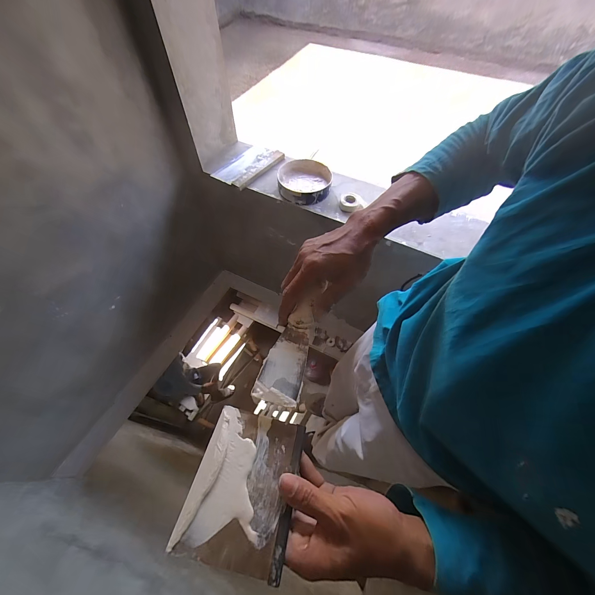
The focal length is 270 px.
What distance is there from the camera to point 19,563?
0.519m

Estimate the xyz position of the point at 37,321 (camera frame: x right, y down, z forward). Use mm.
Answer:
(-615, 57, 646)

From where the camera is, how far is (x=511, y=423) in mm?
211

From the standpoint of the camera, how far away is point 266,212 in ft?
2.527

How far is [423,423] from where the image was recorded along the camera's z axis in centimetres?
32.3

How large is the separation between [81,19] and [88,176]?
0.263 meters

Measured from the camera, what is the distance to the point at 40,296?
61.8 centimetres

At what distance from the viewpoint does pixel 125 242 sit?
0.779m

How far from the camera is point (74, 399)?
837 mm

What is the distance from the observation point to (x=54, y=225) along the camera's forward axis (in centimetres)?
57.1

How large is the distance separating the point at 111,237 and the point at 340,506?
0.796m

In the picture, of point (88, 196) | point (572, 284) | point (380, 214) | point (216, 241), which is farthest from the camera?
point (216, 241)

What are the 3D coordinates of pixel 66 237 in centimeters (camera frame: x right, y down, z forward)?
(-51.0, -13.2, 60.3)

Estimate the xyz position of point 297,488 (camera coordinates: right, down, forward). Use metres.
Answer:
(0.000, 0.166, 0.238)

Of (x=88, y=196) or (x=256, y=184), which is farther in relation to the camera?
(x=256, y=184)

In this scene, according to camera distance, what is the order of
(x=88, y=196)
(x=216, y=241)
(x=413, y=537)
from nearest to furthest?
(x=413, y=537)
(x=88, y=196)
(x=216, y=241)

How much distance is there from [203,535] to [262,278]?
107.1 centimetres

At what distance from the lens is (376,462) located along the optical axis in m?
0.507

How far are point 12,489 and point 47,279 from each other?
57.7 cm

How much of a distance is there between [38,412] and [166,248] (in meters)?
0.588

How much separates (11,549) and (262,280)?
1.007 m

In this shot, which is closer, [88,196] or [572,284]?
[572,284]

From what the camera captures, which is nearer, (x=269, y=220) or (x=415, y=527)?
(x=415, y=527)
